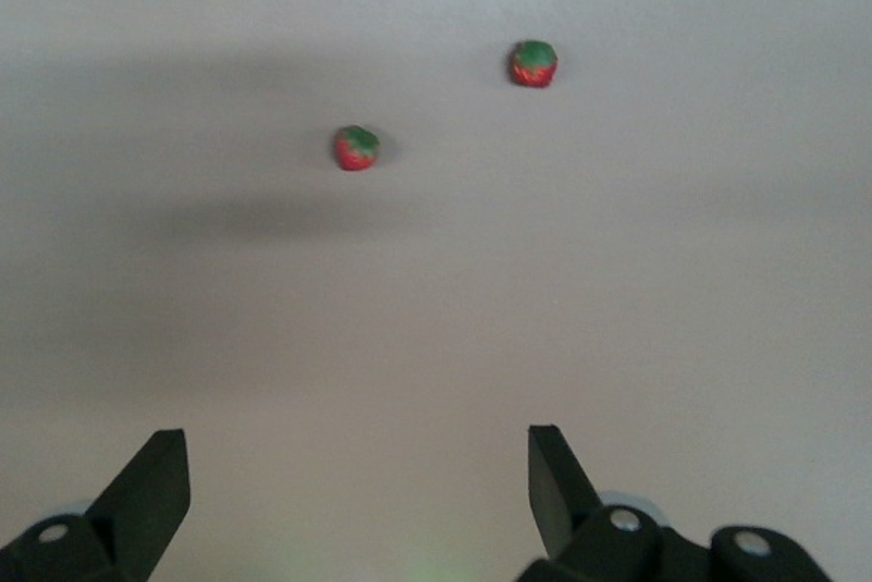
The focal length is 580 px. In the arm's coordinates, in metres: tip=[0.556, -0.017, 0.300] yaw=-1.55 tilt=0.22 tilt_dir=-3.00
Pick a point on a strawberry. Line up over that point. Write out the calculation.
Strawberry: at (355, 144)
Where the gripper would land: (368, 172)
Gap right in the image ≈ -0.008 m
Gap up in the image ≈ 0.027 m
Image right, in the arm's axes = (cos(yaw), sin(yaw)) = (cos(-1.55), sin(-1.55)) = (0.021, -1.000)
Image up, in the arm's axes = (-sin(yaw), cos(yaw)) = (1.000, 0.021)
Move = gap right · image right + gap up · image up = -0.008 · (0.021, -1.000) + 0.027 · (1.000, 0.021) = (0.027, 0.009) m
Target = tip + move = (0.556, -0.017) + (0.027, 0.009) = (0.583, -0.008) m
Length of the move = √(0.027² + 0.009²) = 0.028 m
Lined up before moving (within 0.02 m)? 0.028 ≥ 0.02, so no
